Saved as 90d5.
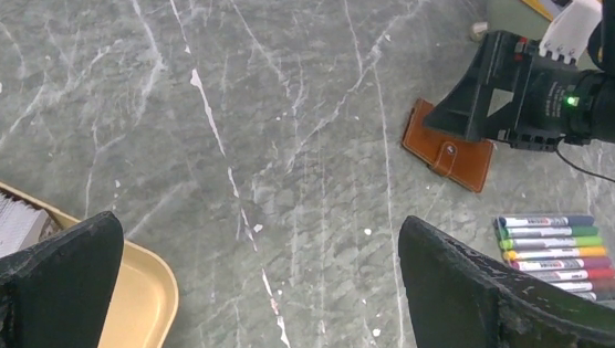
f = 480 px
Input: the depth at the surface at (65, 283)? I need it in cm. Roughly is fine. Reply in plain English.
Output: The distance from the camera to the surface at (65, 283) is 11 cm.
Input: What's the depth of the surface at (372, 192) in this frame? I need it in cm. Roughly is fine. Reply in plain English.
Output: The z-distance from the camera to the surface at (372, 192) is 50 cm.
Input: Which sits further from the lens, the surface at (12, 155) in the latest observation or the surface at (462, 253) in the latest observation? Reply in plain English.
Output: Of the surface at (462, 253) in the latest observation and the surface at (12, 155) in the latest observation, the one with the larger depth is the surface at (12, 155) in the latest observation.
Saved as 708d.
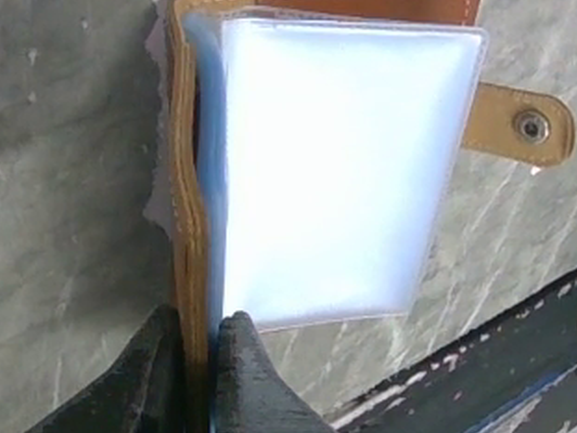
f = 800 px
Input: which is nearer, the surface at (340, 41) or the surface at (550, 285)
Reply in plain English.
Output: In the depth comparison of the surface at (340, 41) and the surface at (550, 285), the closer one is the surface at (340, 41).
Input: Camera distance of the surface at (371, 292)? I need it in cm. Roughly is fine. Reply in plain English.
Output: Along the camera's viewing axis, the surface at (371, 292) is 22 cm out.
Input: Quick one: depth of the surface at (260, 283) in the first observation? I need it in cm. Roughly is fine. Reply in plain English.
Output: Along the camera's viewing axis, the surface at (260, 283) in the first observation is 41 cm out.
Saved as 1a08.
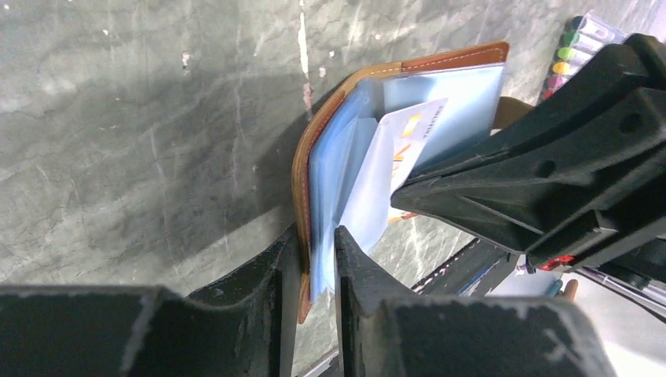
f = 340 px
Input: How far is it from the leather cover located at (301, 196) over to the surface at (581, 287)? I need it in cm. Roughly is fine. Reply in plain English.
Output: The distance separating the leather cover located at (301, 196) and the surface at (581, 287) is roughly 111 cm.
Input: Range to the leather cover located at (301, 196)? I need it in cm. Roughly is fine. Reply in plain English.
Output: In camera coordinates, the leather cover located at (301, 196) has a depth of 13 cm.
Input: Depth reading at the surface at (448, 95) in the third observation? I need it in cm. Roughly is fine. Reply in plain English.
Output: The distance between the camera and the surface at (448, 95) in the third observation comes out to 16 cm.
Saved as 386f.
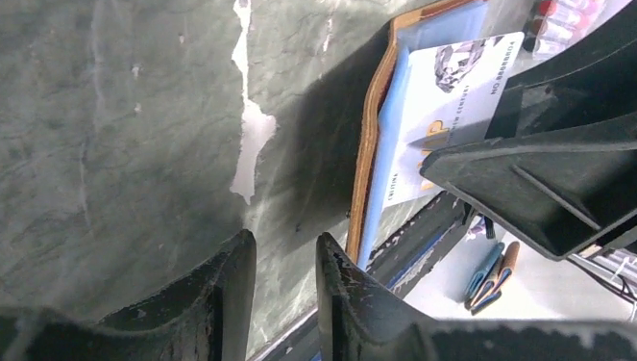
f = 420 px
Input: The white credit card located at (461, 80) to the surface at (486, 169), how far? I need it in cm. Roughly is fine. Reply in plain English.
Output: A straight line from the white credit card located at (461, 80) to the surface at (486, 169) would be 4 cm long.
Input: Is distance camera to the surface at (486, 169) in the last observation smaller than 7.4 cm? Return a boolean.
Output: False
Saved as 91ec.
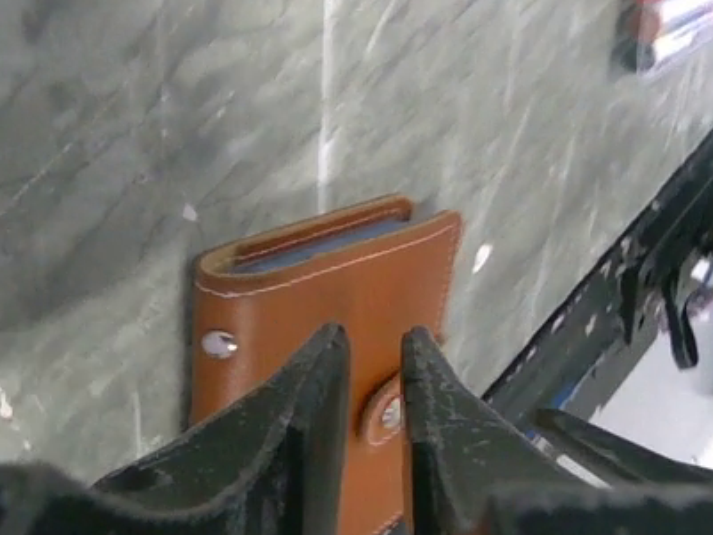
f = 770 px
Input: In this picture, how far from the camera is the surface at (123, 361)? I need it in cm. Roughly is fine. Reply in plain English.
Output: The surface at (123, 361) sits 16 cm from the camera.
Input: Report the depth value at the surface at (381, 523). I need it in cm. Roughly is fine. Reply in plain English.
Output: The surface at (381, 523) lies at roughly 23 cm from the camera.
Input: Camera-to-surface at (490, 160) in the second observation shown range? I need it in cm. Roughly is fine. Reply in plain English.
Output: From the look of it, the surface at (490, 160) in the second observation shown is 30 cm from the camera.
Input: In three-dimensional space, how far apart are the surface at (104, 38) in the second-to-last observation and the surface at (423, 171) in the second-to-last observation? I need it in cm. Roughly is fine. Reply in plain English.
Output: distance from the surface at (104, 38) in the second-to-last observation to the surface at (423, 171) in the second-to-last observation is roughly 13 cm
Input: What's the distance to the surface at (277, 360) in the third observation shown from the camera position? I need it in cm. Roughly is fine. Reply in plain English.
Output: The camera sees the surface at (277, 360) in the third observation shown at a depth of 8 cm.
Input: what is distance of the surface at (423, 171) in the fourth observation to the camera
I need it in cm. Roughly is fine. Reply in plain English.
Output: From the look of it, the surface at (423, 171) in the fourth observation is 18 cm from the camera.
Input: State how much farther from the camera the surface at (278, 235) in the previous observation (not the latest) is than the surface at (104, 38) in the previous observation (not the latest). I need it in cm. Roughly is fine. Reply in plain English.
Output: Subtracting the depth of the surface at (104, 38) in the previous observation (not the latest) from that of the surface at (278, 235) in the previous observation (not the latest) gives 9 cm.
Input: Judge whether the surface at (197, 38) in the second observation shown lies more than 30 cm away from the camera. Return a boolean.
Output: False
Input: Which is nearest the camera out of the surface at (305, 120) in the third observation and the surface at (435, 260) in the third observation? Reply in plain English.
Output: The surface at (305, 120) in the third observation and the surface at (435, 260) in the third observation differ in depth, and the closer of them is the surface at (305, 120) in the third observation.
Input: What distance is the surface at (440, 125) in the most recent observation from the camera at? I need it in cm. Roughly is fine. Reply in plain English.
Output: Along the camera's viewing axis, the surface at (440, 125) in the most recent observation is 21 cm out.
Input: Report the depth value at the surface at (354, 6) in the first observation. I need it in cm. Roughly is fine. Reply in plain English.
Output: The distance between the lens and the surface at (354, 6) in the first observation is 61 cm.
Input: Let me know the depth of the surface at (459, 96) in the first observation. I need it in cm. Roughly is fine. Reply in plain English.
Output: Relative to the camera, the surface at (459, 96) in the first observation sits at a depth of 47 cm.
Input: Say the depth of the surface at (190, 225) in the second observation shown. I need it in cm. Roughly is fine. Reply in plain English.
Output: Seen from the camera, the surface at (190, 225) in the second observation shown lies at a depth of 16 cm.
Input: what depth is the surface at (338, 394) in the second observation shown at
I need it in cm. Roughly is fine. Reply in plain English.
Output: The surface at (338, 394) in the second observation shown sits 30 cm from the camera.
